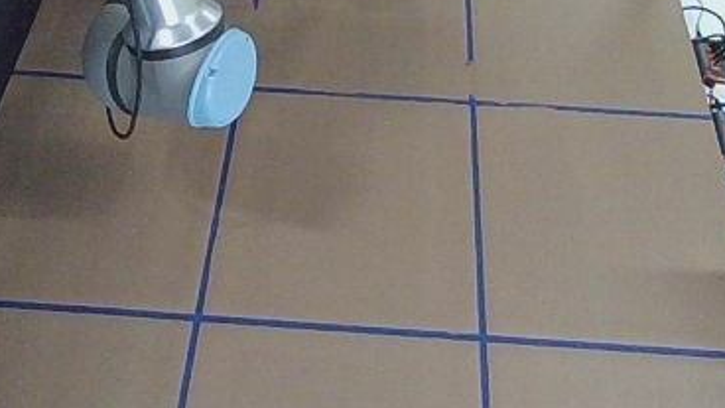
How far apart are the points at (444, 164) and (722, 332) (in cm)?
45.3
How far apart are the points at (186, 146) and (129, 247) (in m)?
0.19
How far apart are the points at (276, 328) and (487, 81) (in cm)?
55.5
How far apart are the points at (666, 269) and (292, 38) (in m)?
0.71
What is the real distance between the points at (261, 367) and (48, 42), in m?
0.71
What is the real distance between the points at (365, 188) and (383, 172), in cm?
4.2
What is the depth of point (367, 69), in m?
1.27
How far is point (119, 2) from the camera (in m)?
0.93
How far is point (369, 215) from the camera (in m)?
1.11
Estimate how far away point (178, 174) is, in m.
1.15
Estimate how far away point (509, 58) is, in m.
1.29
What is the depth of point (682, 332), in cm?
100.8
